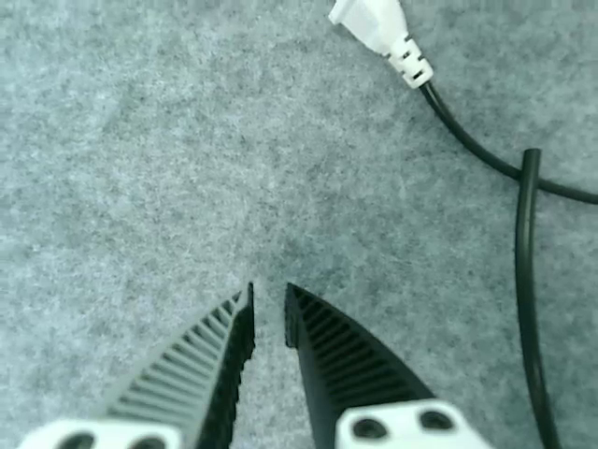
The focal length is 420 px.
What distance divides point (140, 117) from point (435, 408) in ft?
0.38

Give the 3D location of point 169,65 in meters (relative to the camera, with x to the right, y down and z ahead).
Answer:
(-0.038, -0.049, 0.135)

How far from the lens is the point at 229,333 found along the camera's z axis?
0.331 ft

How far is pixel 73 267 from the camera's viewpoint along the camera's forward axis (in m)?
0.14

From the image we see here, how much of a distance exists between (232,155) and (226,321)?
54 millimetres

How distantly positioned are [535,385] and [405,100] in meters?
0.09

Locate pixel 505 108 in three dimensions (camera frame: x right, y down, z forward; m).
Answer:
(0.069, -0.035, 0.136)

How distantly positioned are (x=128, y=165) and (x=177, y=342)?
0.214 ft

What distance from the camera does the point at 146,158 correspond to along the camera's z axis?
0.446 ft

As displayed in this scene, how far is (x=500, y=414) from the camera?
138mm

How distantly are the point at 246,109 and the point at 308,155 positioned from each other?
0.03 metres

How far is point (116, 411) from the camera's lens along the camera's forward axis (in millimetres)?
78

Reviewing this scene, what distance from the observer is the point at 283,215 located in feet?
0.45

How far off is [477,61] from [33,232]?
153 millimetres

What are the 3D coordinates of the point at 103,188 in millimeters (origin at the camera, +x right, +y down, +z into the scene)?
(-60, -10, 137)

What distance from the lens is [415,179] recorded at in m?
0.14

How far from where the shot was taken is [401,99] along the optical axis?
0.14 meters

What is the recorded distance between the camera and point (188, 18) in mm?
135
